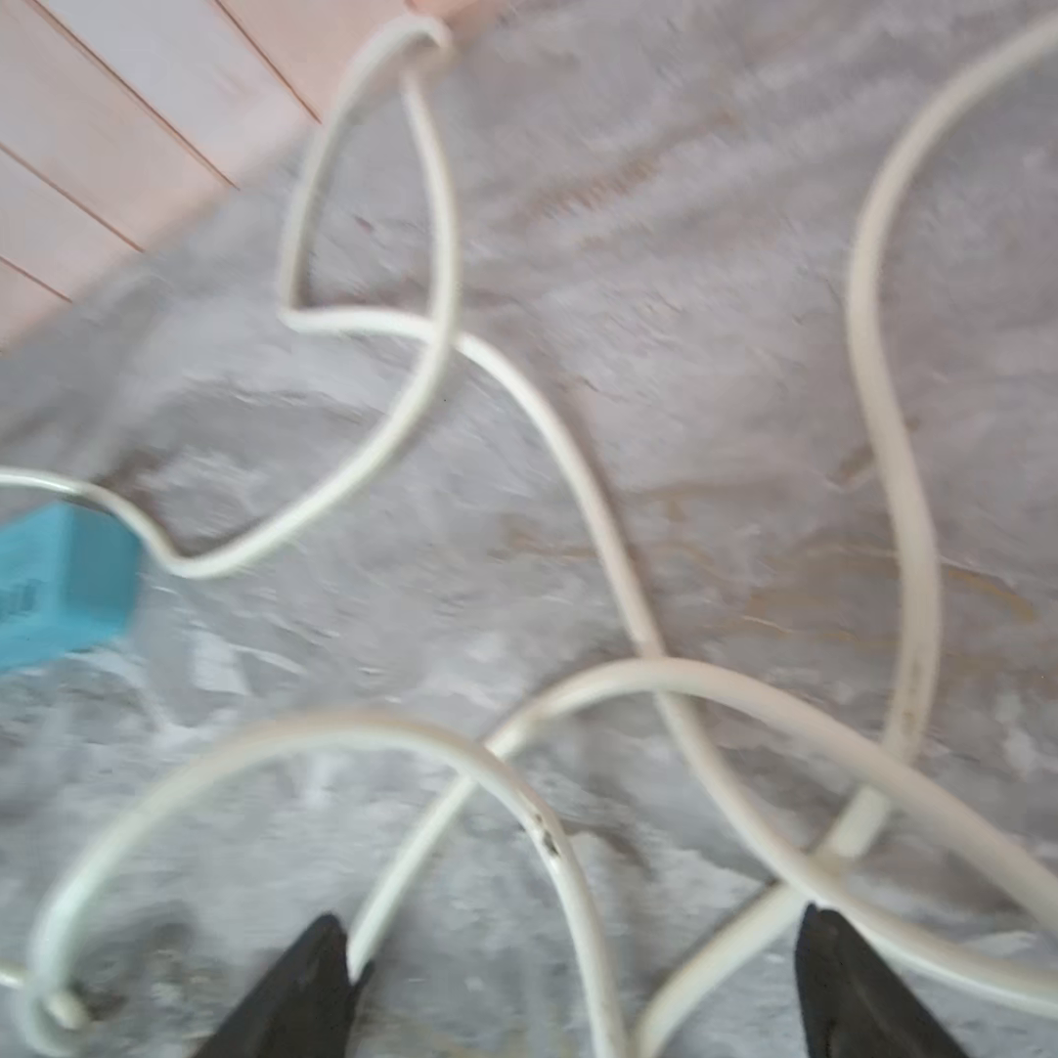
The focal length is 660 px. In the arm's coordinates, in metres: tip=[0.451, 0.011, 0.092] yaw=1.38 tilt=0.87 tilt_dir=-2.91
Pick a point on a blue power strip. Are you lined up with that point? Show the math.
Blue power strip: pixel (29, 593)
Spot straight below the gripper: (723, 890)
Gap right in the image ≈ -0.277 m
Gap up in the image ≈ 0.096 m
Image right, in the arm's axes = (cos(yaw), sin(yaw)) = (cos(1.38), sin(1.38)) = (0.190, 0.982)
Image up, in the arm's axes = (-sin(yaw), cos(yaw)) = (-0.982, 0.190)
Move = gap right * image right + gap up * image up = -0.277 * (0.190, 0.982) + 0.096 * (-0.982, 0.190) = (-0.147, -0.254) m
New position = tip + move = (0.451, 0.011) + (-0.147, -0.254) = (0.304, -0.243) m
Length of the move = sqrt((-0.147)^2 + (-0.254)^2) = 0.293 m
Lined up (within 0.02 m)? 0.293 >= 0.02, so no
